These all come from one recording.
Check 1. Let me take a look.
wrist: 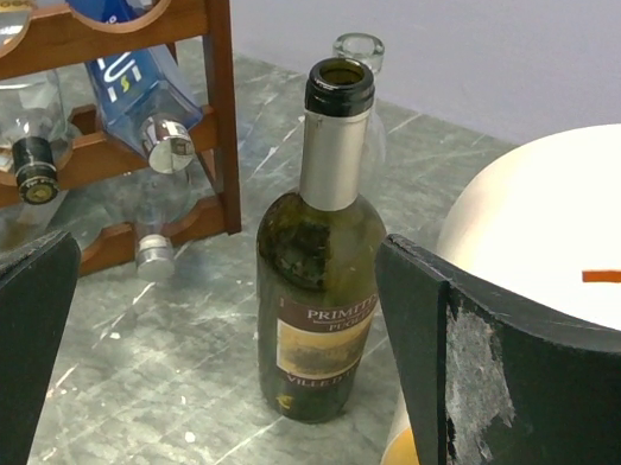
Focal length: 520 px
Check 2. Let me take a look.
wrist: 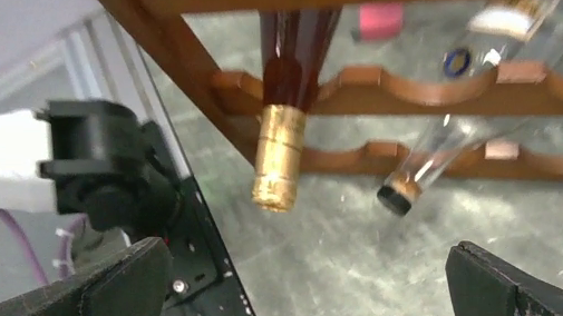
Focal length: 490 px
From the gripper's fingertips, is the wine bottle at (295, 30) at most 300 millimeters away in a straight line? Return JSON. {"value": true}
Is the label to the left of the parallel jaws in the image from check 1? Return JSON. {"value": false}
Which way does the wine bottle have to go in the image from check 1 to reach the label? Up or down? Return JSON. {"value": "down"}
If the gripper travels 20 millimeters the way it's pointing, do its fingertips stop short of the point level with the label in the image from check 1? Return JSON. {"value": true}
